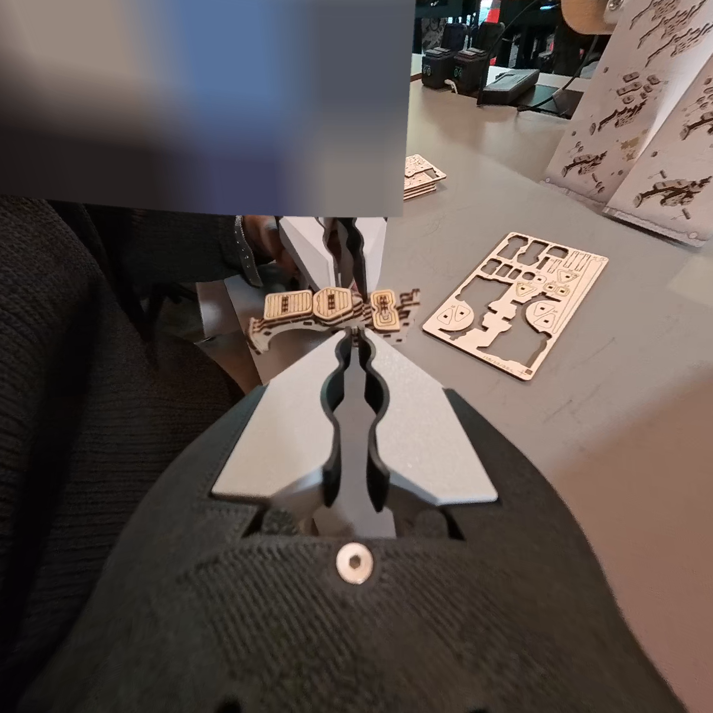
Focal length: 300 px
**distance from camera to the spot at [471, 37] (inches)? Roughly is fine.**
28 inches.

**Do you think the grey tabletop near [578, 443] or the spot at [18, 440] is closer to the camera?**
The spot at [18, 440].

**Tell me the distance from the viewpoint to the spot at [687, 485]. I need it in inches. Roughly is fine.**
6 inches.

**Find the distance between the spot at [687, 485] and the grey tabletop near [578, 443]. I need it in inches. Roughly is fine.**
2 inches.

